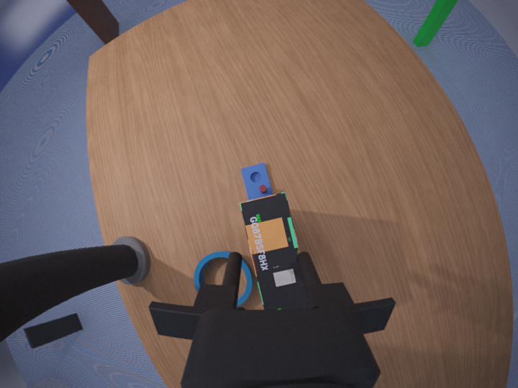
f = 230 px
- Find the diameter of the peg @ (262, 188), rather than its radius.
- about 11 mm
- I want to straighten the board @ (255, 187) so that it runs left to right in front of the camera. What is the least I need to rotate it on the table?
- about 76 degrees
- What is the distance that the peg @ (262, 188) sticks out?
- about 20 mm
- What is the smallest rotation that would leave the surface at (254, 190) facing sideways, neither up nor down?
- about 90 degrees
